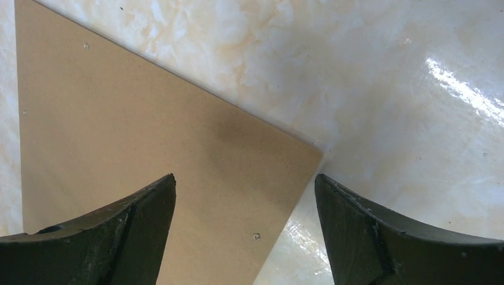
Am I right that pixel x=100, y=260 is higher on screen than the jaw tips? no
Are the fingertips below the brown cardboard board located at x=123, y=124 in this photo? yes
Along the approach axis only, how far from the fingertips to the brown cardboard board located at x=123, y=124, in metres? 0.072
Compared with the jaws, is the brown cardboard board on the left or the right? left
